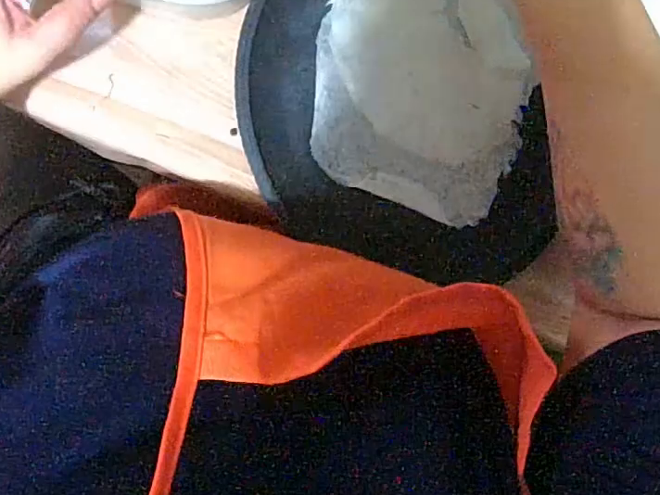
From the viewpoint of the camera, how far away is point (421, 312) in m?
0.26

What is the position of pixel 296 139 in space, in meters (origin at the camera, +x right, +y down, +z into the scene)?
(-0.022, -0.074, 0.389)

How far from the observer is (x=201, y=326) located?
24.8 cm

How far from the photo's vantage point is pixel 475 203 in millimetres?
440

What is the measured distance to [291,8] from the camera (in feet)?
1.23

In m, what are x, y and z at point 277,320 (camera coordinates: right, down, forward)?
(-0.024, 0.034, 0.262)

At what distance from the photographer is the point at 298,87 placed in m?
0.38

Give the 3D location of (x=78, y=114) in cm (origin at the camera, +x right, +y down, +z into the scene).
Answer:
(-16.6, -9.1, 35.1)

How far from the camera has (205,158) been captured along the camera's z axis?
0.38m

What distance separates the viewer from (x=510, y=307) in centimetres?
25.7

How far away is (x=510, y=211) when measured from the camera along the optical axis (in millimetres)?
447

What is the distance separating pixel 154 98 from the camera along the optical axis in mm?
366
